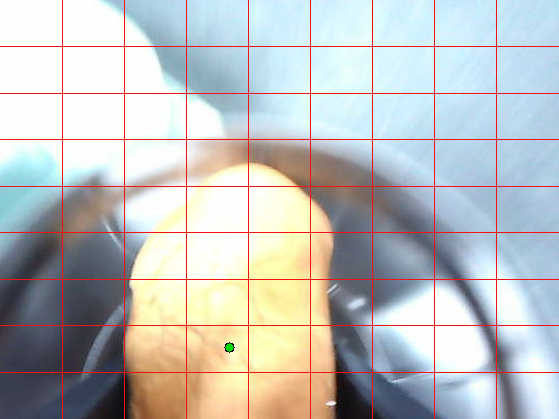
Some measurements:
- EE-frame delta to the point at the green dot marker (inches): left by 0.1 / up by 0.9 / back by 1.1
